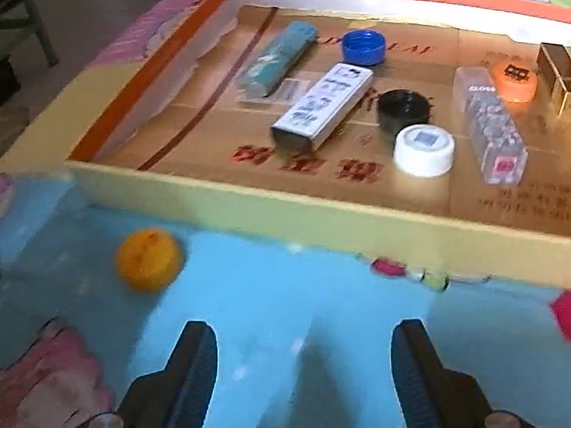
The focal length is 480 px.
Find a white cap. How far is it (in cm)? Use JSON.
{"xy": [423, 148], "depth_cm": 22.7}
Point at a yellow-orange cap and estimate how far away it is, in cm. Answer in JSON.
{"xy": [148, 258], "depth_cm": 20.6}
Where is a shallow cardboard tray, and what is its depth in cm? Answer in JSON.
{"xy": [359, 219], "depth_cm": 19.1}
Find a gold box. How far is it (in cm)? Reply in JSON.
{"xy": [566, 85], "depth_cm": 25.5}
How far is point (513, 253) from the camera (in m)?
0.181
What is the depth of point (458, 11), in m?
0.329
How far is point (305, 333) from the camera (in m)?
0.189
